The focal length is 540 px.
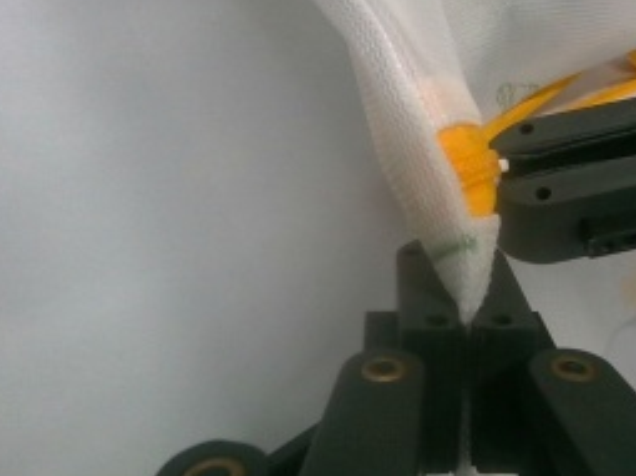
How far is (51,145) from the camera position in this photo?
5.39 inches

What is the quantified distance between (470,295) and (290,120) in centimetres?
9.6

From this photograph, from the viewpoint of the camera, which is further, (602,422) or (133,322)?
(133,322)

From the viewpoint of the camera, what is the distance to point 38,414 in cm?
12.6

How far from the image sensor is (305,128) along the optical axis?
0.545 ft

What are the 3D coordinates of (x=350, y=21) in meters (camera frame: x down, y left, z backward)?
(-0.036, -0.006, -0.092)

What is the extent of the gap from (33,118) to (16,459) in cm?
7.6

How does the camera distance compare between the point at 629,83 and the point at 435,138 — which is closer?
the point at 435,138

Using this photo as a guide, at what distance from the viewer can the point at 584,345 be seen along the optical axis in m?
0.203

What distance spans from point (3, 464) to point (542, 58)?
0.191m

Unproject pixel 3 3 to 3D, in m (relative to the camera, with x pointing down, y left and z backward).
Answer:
(-0.055, 0.073, -0.139)

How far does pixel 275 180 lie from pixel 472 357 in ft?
0.307

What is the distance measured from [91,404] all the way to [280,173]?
0.250ft

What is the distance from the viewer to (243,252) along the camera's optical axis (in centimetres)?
15.1

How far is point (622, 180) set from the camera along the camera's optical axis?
9.3cm

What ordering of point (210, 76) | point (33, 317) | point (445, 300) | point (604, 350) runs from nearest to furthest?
point (445, 300) < point (33, 317) < point (210, 76) < point (604, 350)

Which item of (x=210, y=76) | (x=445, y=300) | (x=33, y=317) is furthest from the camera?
(x=210, y=76)

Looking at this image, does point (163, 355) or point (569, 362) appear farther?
point (163, 355)

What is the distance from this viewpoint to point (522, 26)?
0.173 meters

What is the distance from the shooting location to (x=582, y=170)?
10.1 cm

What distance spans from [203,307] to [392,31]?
8.6cm

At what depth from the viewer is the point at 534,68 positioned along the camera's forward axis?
184mm

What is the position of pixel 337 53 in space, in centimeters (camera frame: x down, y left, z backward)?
(-5.9, -0.7, -17.6)
